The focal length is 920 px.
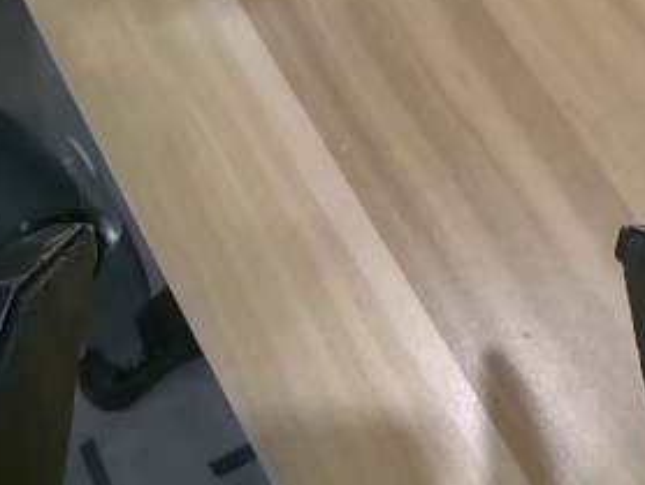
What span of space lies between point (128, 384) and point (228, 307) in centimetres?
60.1

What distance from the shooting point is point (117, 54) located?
254 mm

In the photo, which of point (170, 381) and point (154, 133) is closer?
point (154, 133)

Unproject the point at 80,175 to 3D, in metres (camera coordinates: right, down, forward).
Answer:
(-0.135, -0.038, 0.507)

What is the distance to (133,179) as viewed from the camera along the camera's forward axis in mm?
245

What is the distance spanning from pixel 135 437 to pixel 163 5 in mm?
634

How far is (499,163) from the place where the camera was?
236 millimetres

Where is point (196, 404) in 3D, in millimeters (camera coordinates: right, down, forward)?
(-113, 145, 828)

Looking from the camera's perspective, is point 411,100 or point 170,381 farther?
point 170,381

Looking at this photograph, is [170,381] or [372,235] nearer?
[372,235]

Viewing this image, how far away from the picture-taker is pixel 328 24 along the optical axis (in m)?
0.250

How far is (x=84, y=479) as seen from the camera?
828 millimetres

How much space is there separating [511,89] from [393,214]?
4.5 centimetres

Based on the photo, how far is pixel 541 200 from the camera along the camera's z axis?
9.14 inches

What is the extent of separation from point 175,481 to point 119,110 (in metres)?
0.620

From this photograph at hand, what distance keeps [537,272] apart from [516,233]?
1.1 cm

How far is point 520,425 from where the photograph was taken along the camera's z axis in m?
0.220

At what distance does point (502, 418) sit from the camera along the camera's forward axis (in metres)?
0.220

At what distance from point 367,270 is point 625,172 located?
0.069 metres

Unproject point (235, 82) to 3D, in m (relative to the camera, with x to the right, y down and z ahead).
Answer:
(-0.024, -0.044, 0.249)

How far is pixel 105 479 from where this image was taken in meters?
0.825
